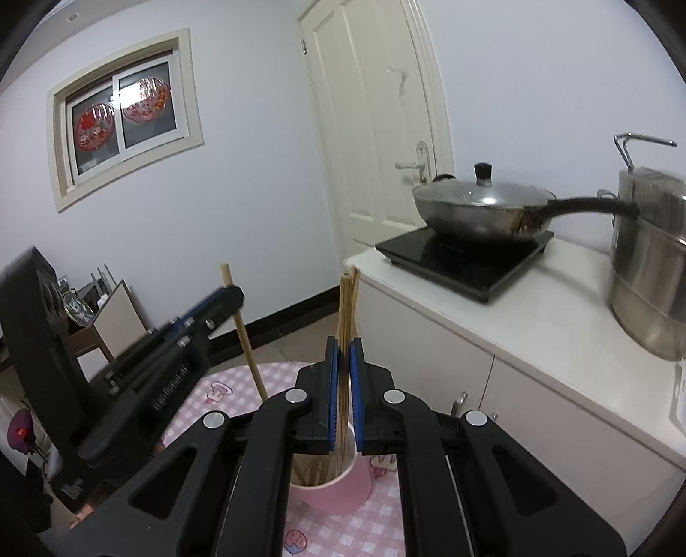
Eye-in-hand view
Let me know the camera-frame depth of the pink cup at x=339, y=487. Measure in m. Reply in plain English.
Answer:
Seen from the camera, the pink cup at x=339, y=487 lies at a depth of 0.162 m.
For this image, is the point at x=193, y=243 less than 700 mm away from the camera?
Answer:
No.
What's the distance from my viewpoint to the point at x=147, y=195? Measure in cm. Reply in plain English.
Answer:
From the viewpoint of this photo, the point at x=147, y=195 is 114.1 cm away.
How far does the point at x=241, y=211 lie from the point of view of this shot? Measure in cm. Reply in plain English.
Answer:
The point at x=241, y=211 is at a depth of 144.7 cm.
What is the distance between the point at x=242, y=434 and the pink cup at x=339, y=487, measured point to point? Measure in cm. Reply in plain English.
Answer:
The estimated distance from the pink cup at x=339, y=487 to the point at x=242, y=434 is 15.6 cm.
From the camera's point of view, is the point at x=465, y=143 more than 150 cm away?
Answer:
No.
